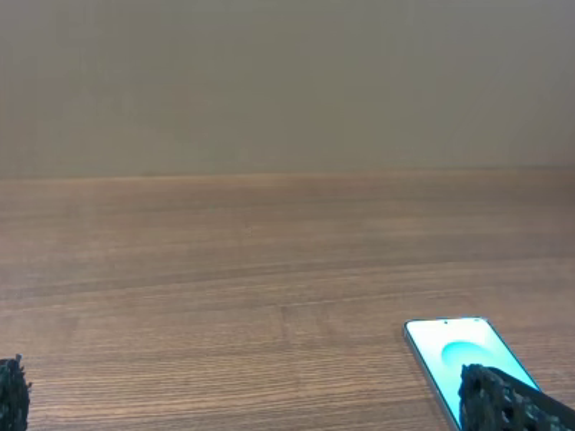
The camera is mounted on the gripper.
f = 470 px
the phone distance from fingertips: 0.296 meters
